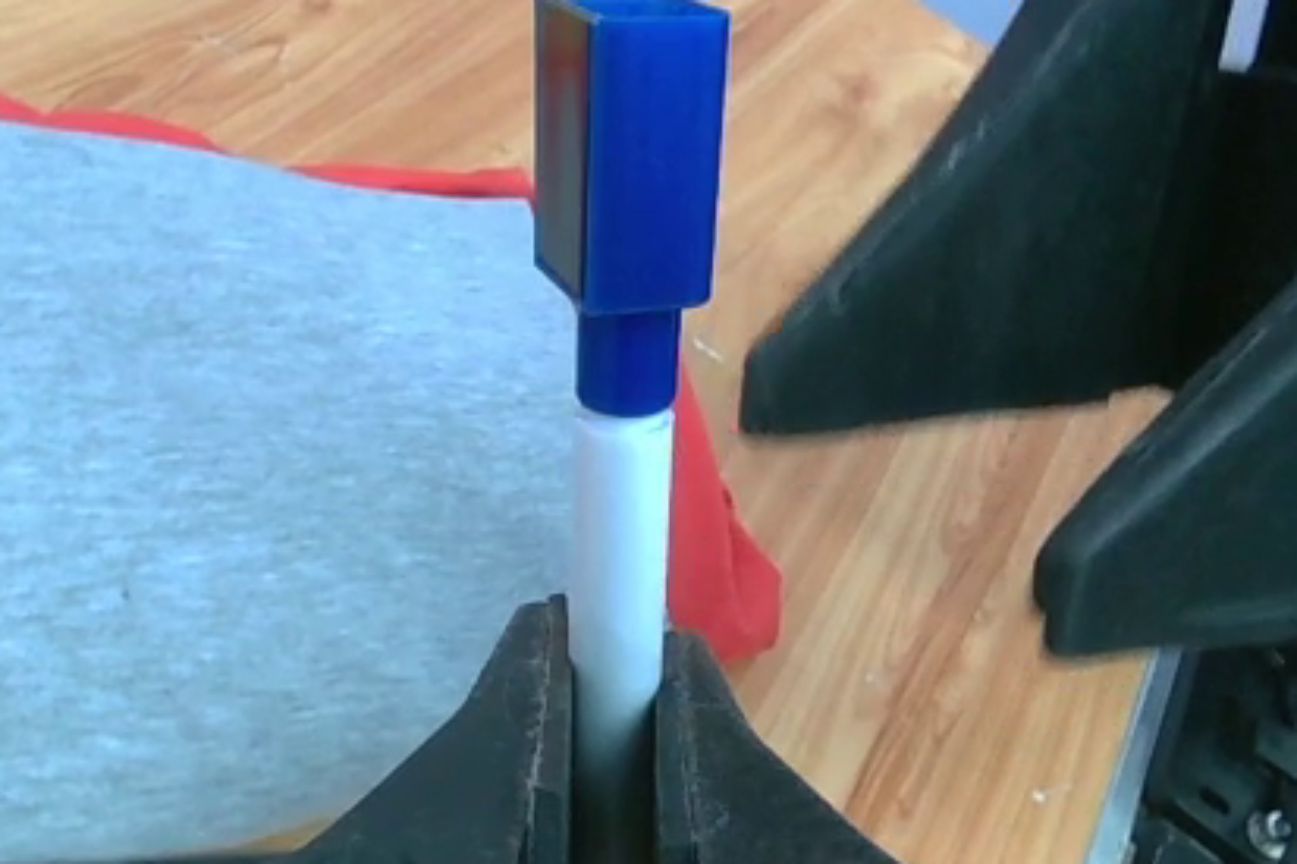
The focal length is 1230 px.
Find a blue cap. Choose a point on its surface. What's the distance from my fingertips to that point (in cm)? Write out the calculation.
Where the fingertips would meet: pixel (619, 648), depth ≈ 14.9 cm
Blue cap: pixel (629, 67), depth ≈ 8.8 cm
Ahead = object depth − fingertip depth = 8.8 − 14.9 = -6.1 cm
Right of the fingertips ≈ 0.1 cm
Down from the fingertips ≈ -4.9 cm
Total distance = √(ahead² + right² + down²) = √((-6.1)² + 0.1² + (-4.9)²) = 7.8 cm
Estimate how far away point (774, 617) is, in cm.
33.5
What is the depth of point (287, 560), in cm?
27.5
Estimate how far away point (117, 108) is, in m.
0.382
